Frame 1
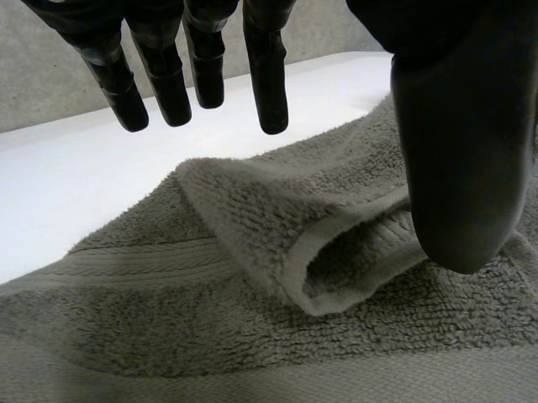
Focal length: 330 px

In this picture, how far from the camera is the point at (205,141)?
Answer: 17.1in.
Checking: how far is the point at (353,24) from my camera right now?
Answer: 37.0in.
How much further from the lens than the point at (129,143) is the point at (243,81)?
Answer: 10.8in.
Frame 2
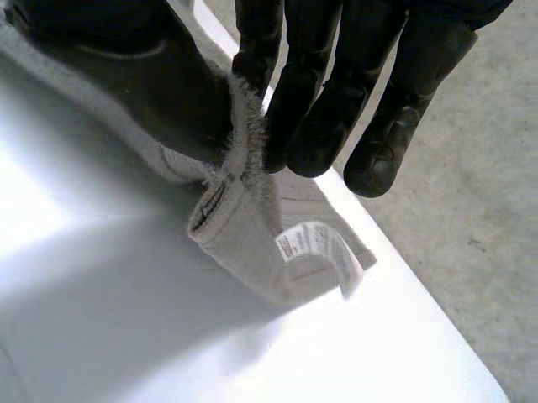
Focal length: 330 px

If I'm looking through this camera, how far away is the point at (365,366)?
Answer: 12.4in.
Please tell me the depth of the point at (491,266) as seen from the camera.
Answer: 20.1in.
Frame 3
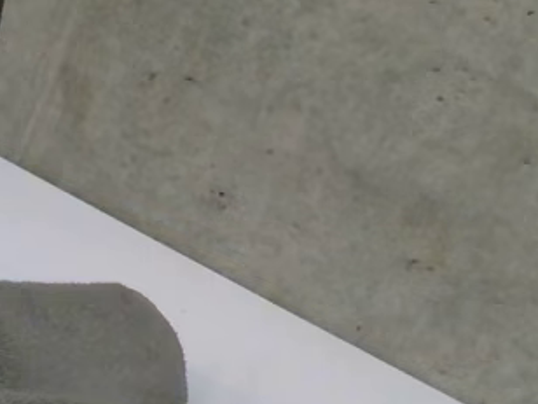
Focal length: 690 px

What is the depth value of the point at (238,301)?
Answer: 27.2in.
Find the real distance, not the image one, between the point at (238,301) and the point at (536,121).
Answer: 13.1in.
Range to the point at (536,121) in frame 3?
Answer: 24.4in.
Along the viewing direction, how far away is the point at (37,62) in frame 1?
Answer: 21.9in.
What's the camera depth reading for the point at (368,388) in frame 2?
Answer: 11.6in.
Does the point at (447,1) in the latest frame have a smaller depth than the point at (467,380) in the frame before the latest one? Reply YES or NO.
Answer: NO.
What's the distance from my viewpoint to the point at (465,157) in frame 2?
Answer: 20.0in.
